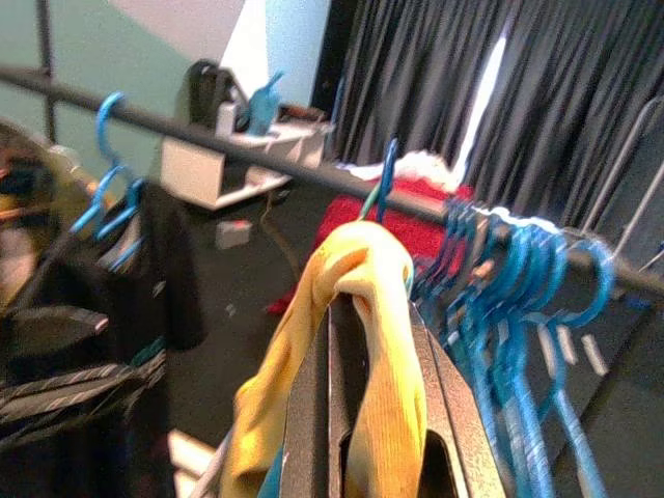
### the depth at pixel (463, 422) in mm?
About 68 mm.

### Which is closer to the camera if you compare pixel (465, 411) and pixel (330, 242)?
Going with pixel (465, 411).

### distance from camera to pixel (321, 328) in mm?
I'd say 88 mm.

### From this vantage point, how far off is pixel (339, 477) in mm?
It's about 62 mm away.

